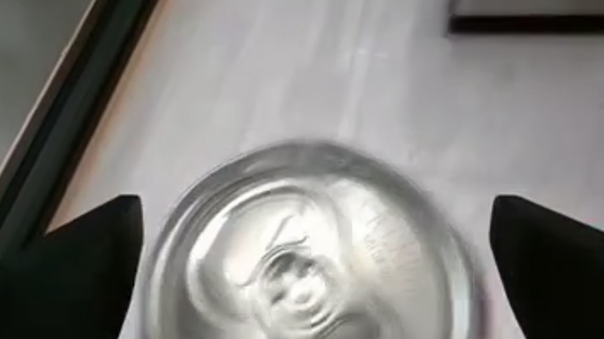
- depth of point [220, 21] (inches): 10.5
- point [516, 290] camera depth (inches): 4.0
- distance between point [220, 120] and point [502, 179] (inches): 4.8
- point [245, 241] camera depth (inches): 8.5
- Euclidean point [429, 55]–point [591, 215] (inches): 3.6
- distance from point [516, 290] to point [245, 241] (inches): 5.1
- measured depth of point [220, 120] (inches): 9.7
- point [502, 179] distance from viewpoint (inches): 8.9
